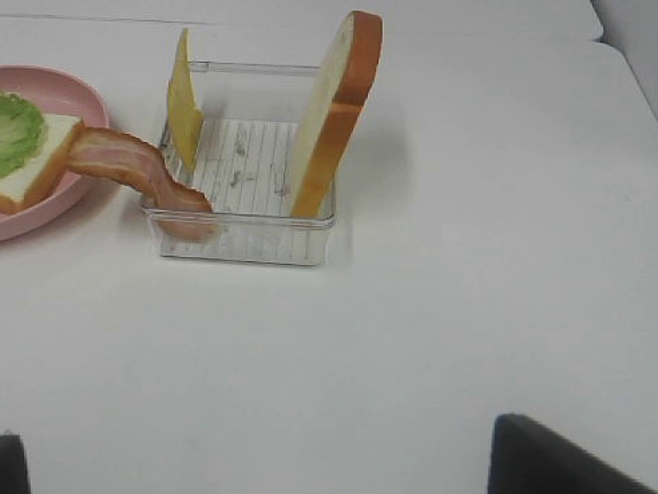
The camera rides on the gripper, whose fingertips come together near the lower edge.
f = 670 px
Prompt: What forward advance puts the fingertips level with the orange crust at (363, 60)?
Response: 32.5 centimetres along the approach axis.

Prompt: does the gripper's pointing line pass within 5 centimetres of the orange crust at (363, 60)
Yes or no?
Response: No.

